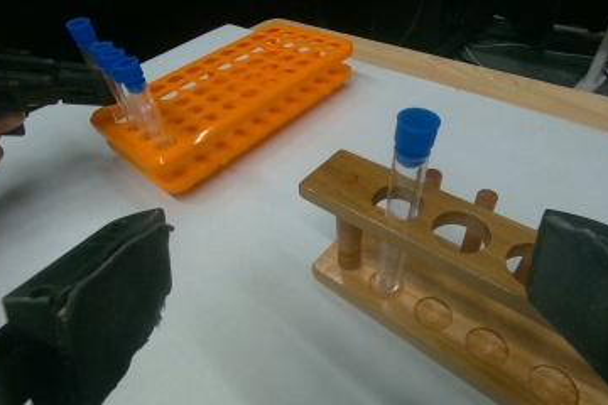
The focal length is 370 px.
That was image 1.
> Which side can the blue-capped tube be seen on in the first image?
Left
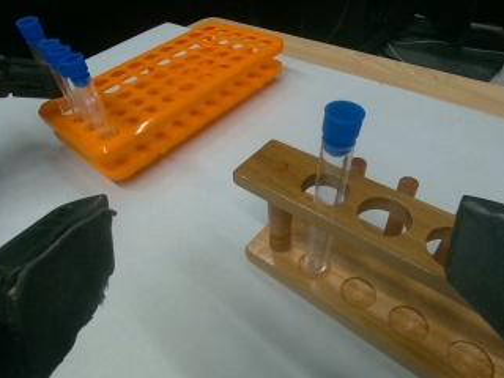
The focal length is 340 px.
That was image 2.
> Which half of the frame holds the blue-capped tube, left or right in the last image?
Left
